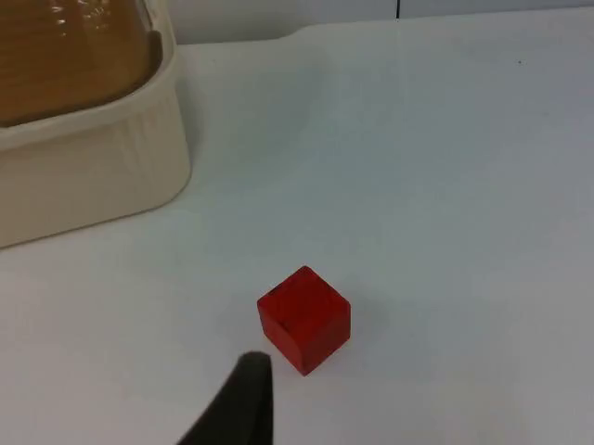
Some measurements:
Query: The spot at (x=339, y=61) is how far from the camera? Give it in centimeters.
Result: Roughly 70.5 centimeters.
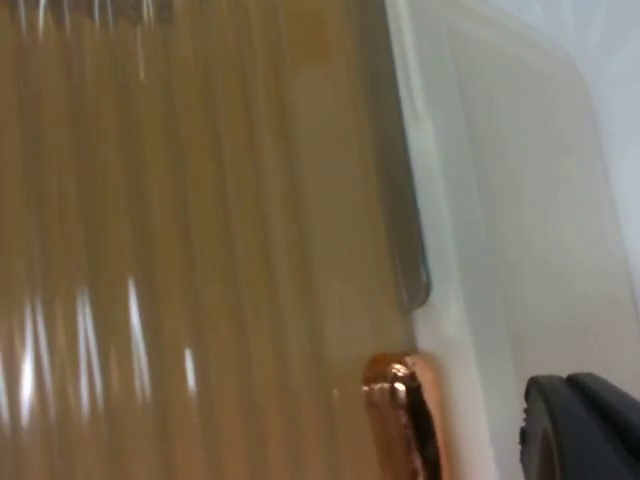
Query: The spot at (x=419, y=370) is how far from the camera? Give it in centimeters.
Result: Roughly 12.7 centimeters.
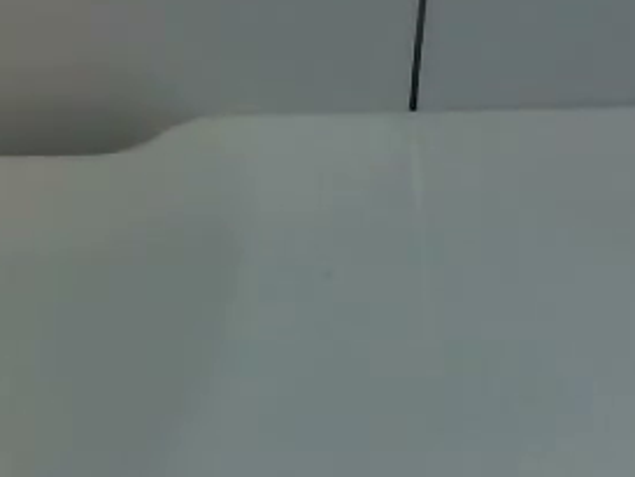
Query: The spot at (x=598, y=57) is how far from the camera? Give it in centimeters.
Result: Roughly 76.1 centimeters.
